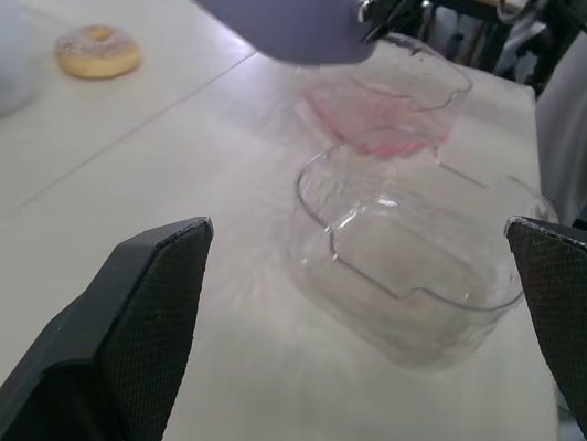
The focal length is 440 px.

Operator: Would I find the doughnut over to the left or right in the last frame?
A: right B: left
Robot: B
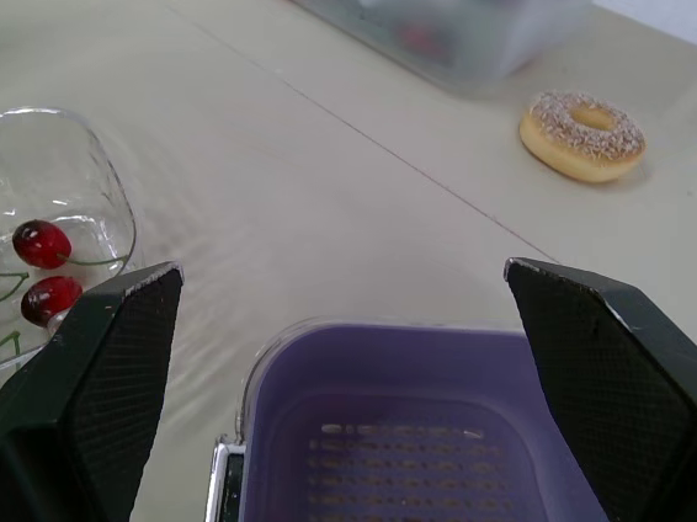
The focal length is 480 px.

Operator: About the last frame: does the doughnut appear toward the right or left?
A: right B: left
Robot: A
